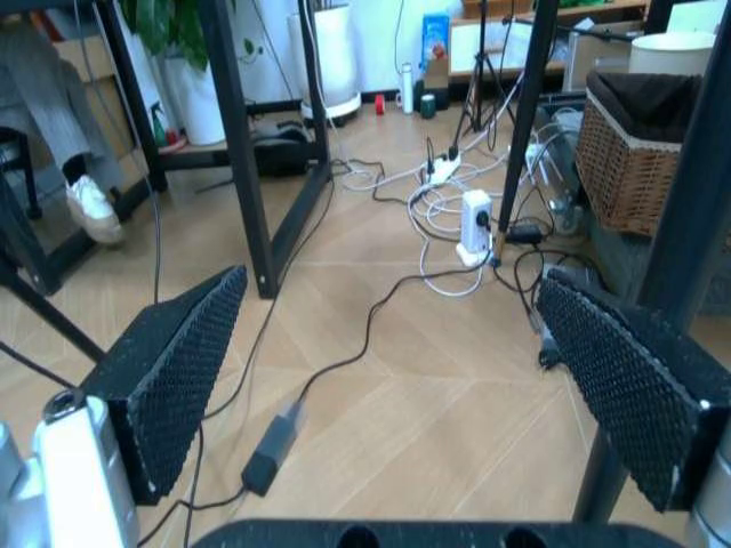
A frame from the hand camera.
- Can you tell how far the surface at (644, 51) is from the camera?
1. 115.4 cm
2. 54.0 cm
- 1
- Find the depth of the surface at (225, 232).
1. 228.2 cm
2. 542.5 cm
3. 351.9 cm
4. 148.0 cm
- 4
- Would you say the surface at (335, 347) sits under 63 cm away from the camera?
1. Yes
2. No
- 2
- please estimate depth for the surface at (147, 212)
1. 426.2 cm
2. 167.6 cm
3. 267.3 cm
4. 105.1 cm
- 2
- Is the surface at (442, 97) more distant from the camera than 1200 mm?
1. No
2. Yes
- 2
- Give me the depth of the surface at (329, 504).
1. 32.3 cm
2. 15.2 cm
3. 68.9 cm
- 3
